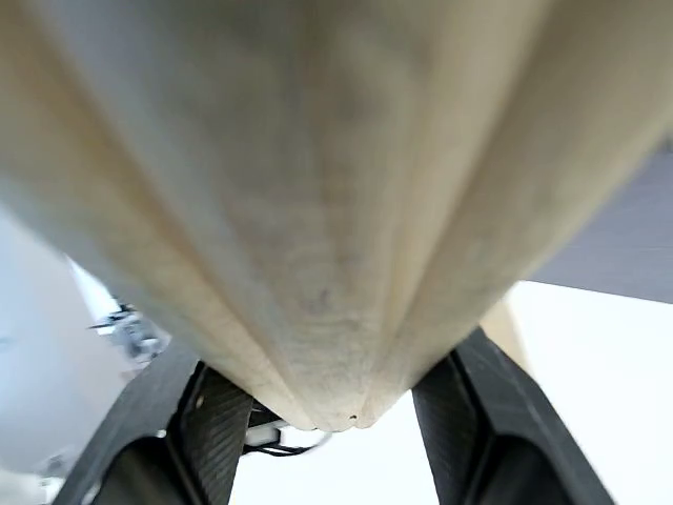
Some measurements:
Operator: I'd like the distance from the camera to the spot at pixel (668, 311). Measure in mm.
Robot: The depth is 406 millimeters.
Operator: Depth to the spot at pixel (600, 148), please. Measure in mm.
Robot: I'd say 35 millimeters.
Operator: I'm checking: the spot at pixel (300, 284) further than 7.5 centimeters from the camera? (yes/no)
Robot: no
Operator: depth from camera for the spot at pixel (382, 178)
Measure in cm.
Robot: Estimated at 3.6 centimeters.
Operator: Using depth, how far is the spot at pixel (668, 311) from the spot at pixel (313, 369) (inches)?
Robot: Roughly 21.8 inches in a straight line.
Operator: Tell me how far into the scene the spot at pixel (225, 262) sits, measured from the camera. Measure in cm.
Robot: 4.5 centimeters or so.
